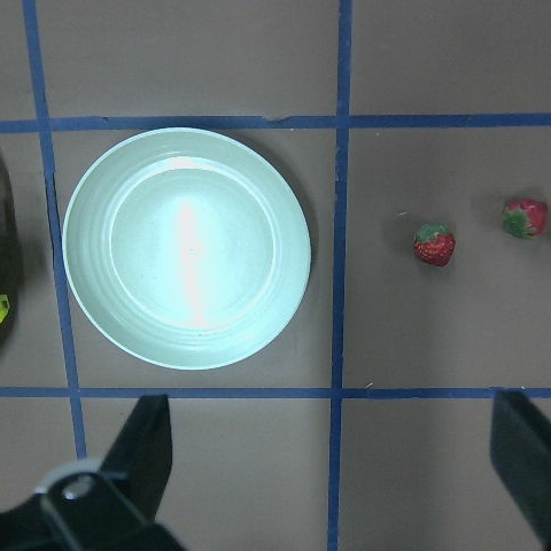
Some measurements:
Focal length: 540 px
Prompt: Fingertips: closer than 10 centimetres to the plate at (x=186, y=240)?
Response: no

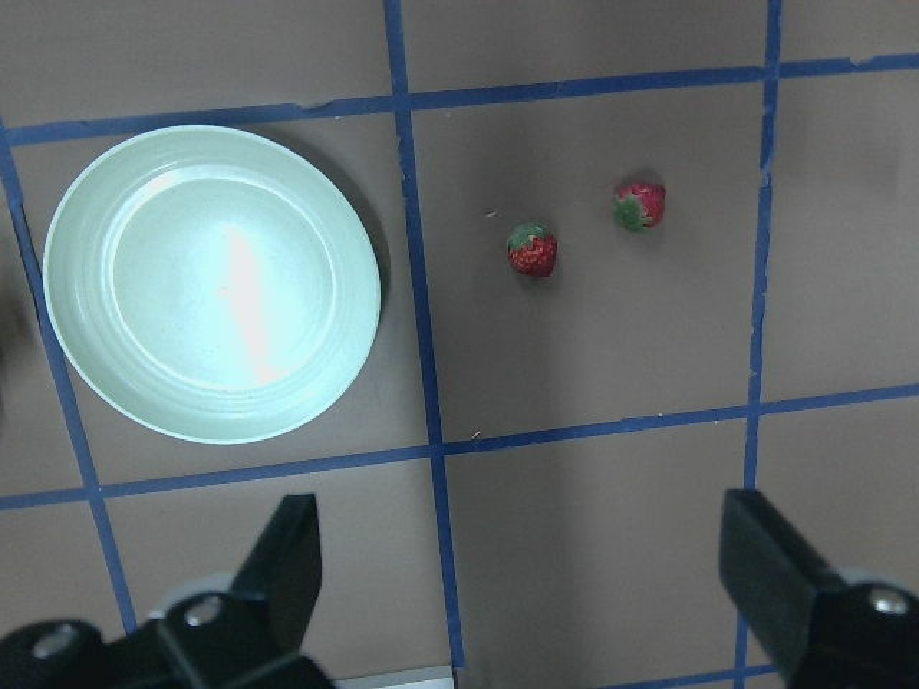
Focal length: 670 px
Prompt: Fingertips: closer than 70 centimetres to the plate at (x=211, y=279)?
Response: yes

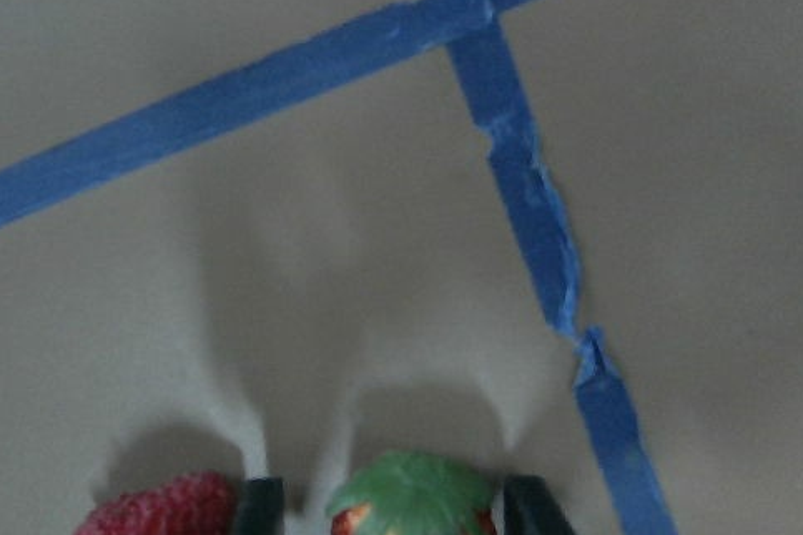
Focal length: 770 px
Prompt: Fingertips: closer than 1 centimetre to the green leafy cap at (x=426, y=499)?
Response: no

